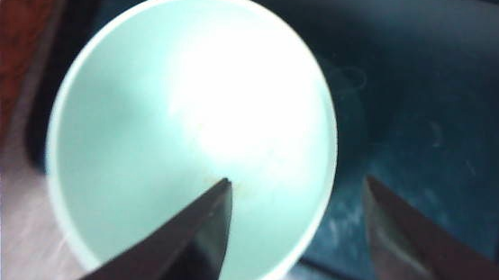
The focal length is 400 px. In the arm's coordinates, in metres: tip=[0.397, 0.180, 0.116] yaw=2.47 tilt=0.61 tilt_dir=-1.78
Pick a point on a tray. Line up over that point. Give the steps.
Tray: at (449, 65)
Spot straight below the gripper: (317, 186)
Offset right in the picture ≈ 0.050 m
Offset up in the picture ≈ 0.054 m
Picture right, in the arm's axes = (cos(yaw), sin(yaw)) = (cos(2.47), sin(2.47)) = (-0.783, 0.622)
Picture up, in the arm's axes = (-sin(yaw), cos(yaw)) = (-0.622, -0.783)
Move = offset right × picture right + offset up × picture up = 0.050 × (-0.783, 0.622) + 0.054 × (-0.622, -0.783) = (-0.073, -0.011) m
Target = tip + move = (0.397, 0.180) + (-0.073, -0.011) = (0.324, 0.169) m
Distance to move = √((-0.073)² + (-0.011)²) = 0.074 m
Already lined up (within 0.02 m)? 0.074 ≥ 0.02, so no
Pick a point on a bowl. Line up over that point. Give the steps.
Bowl: at (196, 89)
Spot straight below the gripper: (317, 186)
Offset right in the picture ≈ -0.073 m
Offset up in the picture ≈ 0.044 m
Picture right, in the arm's axes = (cos(yaw), sin(yaw)) = (cos(2.47), sin(2.47)) = (-0.783, 0.622)
Picture up, in the arm's axes = (-sin(yaw), cos(yaw)) = (-0.622, -0.783)
Move = offset right × picture right + offset up × picture up = -0.073 × (-0.783, 0.622) + 0.044 × (-0.622, -0.783) = (0.030, -0.080) m
Target = tip + move = (0.397, 0.180) + (0.030, -0.080) = (0.427, 0.100) m
Distance to move = √(0.030² + (-0.080)²) = 0.085 m
Already lined up (within 0.02 m)? 0.085 ≥ 0.02, so no
